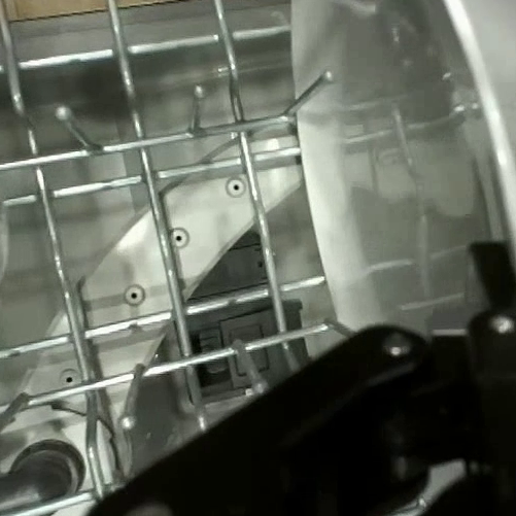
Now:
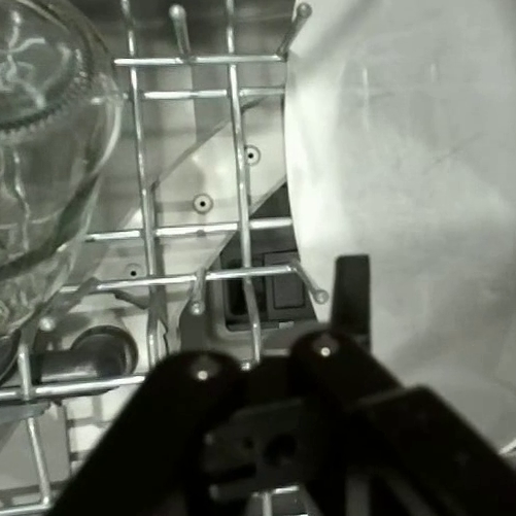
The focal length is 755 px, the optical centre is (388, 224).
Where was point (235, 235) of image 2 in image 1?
[171, 324]
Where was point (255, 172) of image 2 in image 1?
[186, 254]
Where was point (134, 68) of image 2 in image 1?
[38, 167]
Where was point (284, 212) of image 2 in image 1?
[221, 291]
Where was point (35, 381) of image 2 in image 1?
out of view
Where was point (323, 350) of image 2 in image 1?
on the gripper
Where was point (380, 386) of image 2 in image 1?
on the gripper
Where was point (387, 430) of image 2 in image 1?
on the gripper
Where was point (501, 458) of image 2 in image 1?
on the gripper
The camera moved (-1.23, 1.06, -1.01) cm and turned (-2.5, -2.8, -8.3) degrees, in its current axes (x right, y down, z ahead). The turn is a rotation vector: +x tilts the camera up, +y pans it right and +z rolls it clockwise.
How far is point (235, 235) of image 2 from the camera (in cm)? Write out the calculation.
Match in image 1: (171, 324)
Lens distortion: small
With the camera's turn undone = (171, 324) rotated by (2.5, 2.8, 8.3) degrees = (202, 261)
Shift in x = 202 - 235 = -33 px
Pixels from centre = 202 - 388 = -186 px
Depth = (focal length · move right - pixels from centre · move ahead) / shift = (755 · (-1.23) - (-186) · (-1.01)) / (-33) = (-928.65 - 187.86) / (-33) = -1116.51 / (-33) = 33.8 cm
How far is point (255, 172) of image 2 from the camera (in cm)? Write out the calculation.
Match in image 1: (186, 254)
Lens distortion: small
With the camera's turn undone = (186, 254) rotated by (2.5, 2.8, 8.3) degrees = (225, 195)
Shift in x = 225 - 255 = -30 px
Pixels from centre = 225 - 388 = -163 px
Depth = (focal length · move right - pixels from centre · move ahead) / shift = (755 · (-1.23) - (-163) · (-1.01)) / (-30) = (-928.65 - 164.63) / (-30) = -1093.28 / (-30) = 36.4 cm
